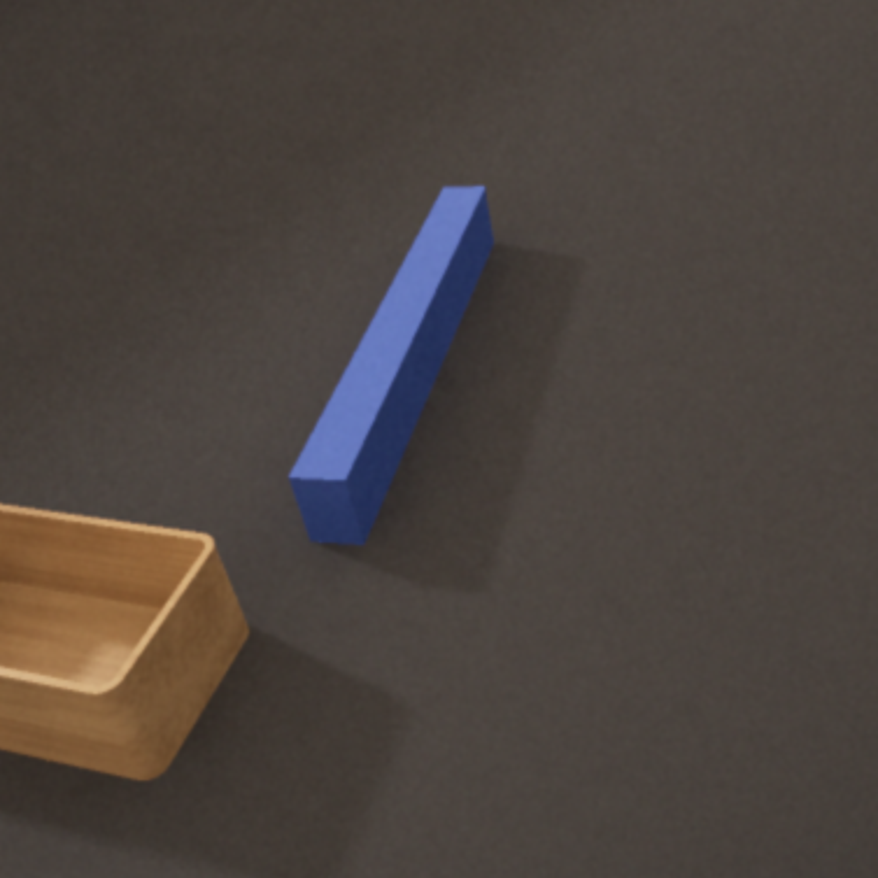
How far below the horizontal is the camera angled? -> 39°.
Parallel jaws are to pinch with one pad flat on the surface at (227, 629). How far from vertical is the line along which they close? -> 90°.
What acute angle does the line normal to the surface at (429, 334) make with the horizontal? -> 1°.
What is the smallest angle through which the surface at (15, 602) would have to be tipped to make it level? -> 0°.
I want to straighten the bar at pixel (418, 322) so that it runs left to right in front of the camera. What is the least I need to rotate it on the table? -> 75°.
